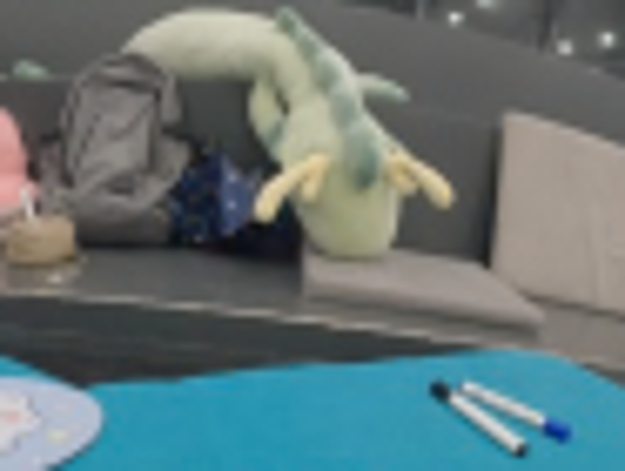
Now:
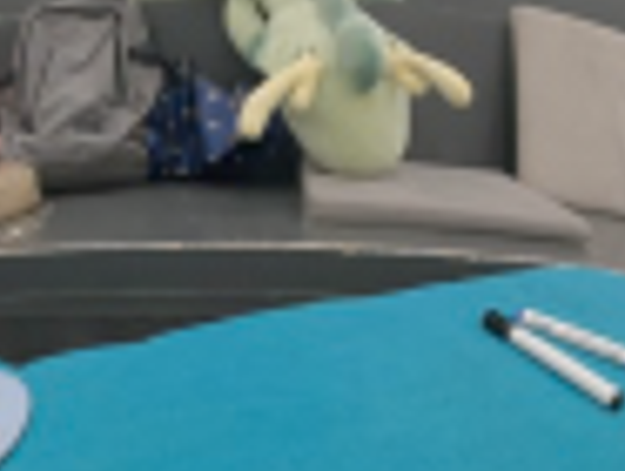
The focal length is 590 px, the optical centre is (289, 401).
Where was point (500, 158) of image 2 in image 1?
[477, 249]
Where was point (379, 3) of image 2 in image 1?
[385, 103]
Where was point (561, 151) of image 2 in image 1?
[532, 247]
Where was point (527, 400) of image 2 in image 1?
[453, 444]
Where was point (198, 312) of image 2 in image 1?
[208, 365]
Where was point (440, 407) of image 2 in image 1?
[388, 443]
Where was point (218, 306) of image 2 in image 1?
[225, 361]
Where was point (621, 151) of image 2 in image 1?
[588, 249]
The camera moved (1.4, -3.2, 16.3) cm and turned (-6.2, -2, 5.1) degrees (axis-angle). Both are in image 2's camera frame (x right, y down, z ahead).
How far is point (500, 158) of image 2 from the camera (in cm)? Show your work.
Match in image 1: (477, 249)
Lens distortion: too large to triangulate
Depth ≈ 119.2 cm
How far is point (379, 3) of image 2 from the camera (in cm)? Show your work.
Match in image 1: (385, 103)
Lens distortion: too large to triangulate
Depth ≈ 102.4 cm
